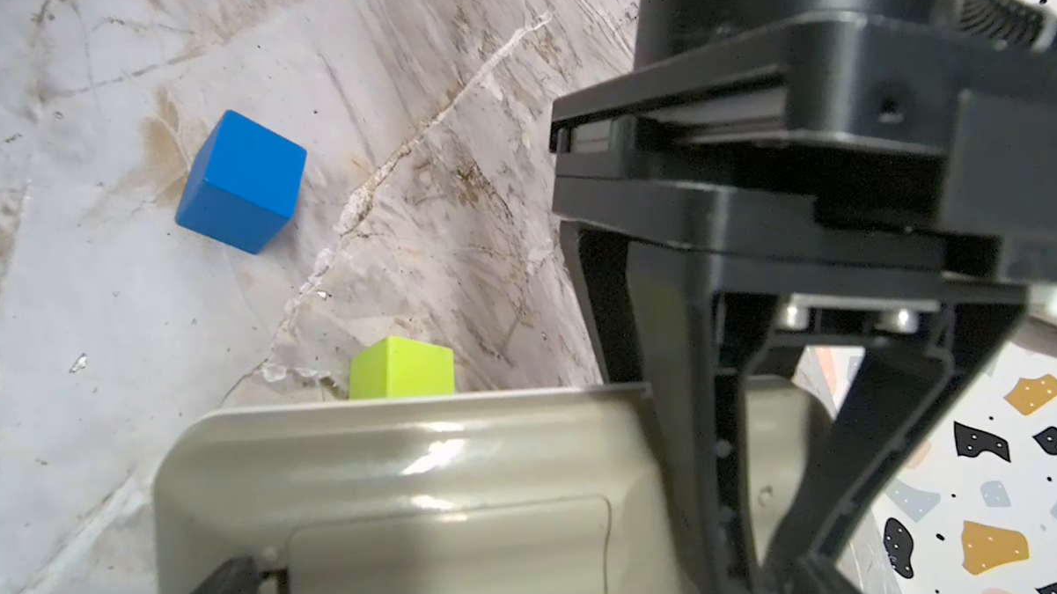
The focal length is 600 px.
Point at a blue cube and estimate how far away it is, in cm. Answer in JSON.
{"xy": [238, 202], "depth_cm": 19.6}
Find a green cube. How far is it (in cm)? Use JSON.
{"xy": [402, 368], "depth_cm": 21.3}
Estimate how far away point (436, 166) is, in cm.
31.1
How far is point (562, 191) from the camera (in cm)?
13.7
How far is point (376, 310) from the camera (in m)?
0.25
